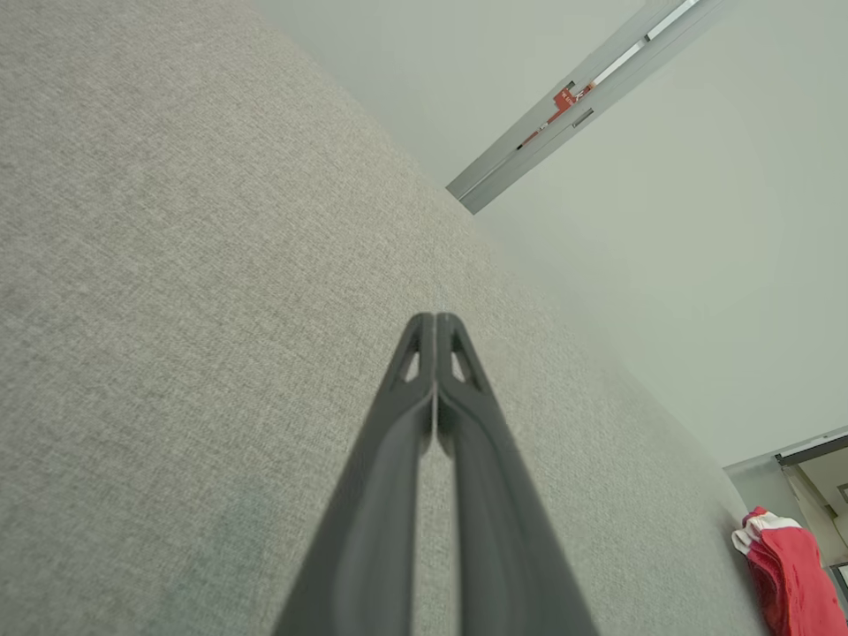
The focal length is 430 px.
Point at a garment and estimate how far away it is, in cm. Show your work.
Pixel: (792, 573)
Edges: (756, 590), (821, 563)
Size in the image = √((821 − 756)² + (590 − 563)²) = 70 px
True size ≈ 6.9 cm
Depth = focal length × true size ÷ size in the image = 430 × 6.9 ÷ 70 = 42.4 cm
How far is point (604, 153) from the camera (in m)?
0.672
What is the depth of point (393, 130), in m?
0.696
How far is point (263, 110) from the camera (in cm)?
26.5
